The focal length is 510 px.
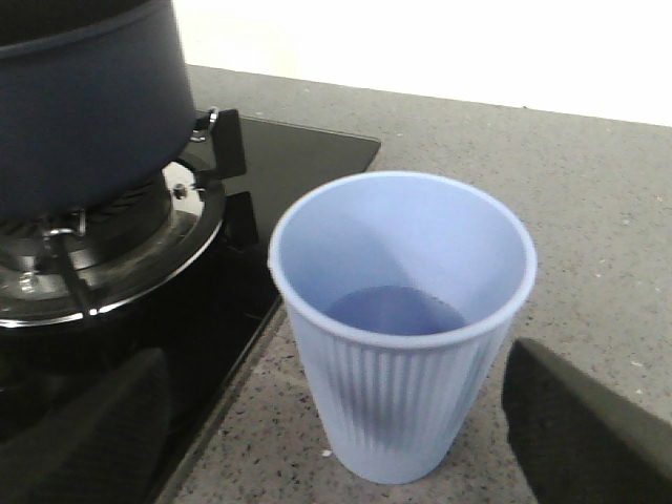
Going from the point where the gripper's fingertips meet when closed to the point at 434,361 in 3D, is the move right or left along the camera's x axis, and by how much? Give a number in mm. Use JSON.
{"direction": "right", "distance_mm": 25}

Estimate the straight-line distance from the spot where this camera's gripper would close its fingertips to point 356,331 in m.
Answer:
0.021

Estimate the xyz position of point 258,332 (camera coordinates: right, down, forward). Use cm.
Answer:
(-4.2, 4.8, 26.8)

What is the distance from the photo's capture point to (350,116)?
459 mm

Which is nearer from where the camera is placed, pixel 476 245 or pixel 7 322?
pixel 476 245

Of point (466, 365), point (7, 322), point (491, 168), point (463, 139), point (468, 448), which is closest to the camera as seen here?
point (466, 365)

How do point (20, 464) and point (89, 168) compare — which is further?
point (89, 168)

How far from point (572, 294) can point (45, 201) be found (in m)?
0.274

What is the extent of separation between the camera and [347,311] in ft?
0.687

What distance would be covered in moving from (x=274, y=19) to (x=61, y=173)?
1.053 feet

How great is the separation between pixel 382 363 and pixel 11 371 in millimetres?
210

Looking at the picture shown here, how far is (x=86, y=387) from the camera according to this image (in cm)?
24.6

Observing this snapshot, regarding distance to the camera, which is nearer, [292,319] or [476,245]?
[292,319]

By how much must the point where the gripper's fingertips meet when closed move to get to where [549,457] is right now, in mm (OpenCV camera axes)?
(38, 8, -21)

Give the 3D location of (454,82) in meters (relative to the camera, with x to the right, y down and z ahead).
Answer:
(0.105, -0.146, 0.473)

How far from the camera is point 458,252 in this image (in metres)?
0.195

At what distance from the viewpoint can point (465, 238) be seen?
0.191 m

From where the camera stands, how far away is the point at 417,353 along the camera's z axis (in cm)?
13.6

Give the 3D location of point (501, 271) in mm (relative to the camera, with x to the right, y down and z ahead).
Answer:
(54, 10, 173)

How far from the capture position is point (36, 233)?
283mm

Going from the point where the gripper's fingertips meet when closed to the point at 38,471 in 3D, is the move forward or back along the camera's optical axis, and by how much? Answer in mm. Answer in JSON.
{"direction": "back", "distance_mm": 49}

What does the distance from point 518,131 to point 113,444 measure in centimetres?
40.4

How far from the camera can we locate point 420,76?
48.0 cm

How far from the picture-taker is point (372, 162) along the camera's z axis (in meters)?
0.400

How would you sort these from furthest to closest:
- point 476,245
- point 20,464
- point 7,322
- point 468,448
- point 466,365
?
point 7,322, point 468,448, point 476,245, point 466,365, point 20,464

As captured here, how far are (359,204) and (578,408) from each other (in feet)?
0.403

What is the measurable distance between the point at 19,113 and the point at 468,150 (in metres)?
0.305
